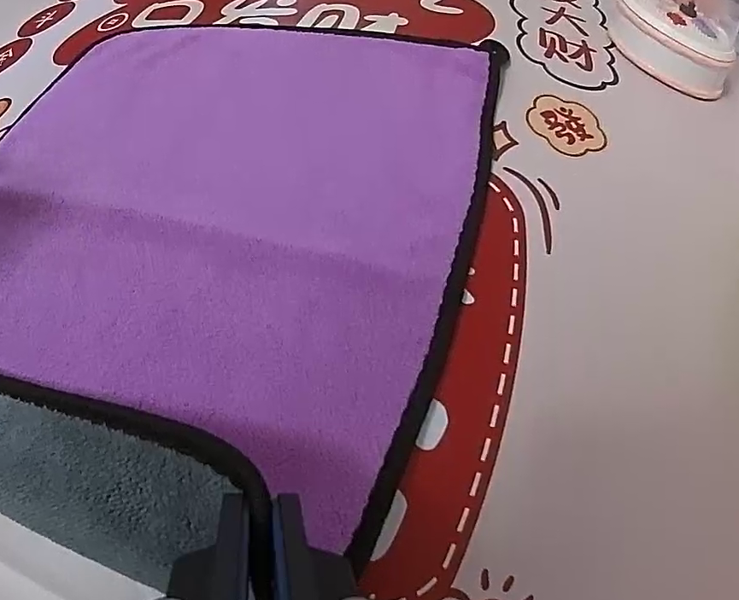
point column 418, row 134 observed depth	26 centimeters
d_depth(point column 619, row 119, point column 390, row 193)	6 centimeters
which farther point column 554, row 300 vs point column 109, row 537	point column 554, row 300
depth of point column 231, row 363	19 centimeters
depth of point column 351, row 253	22 centimeters
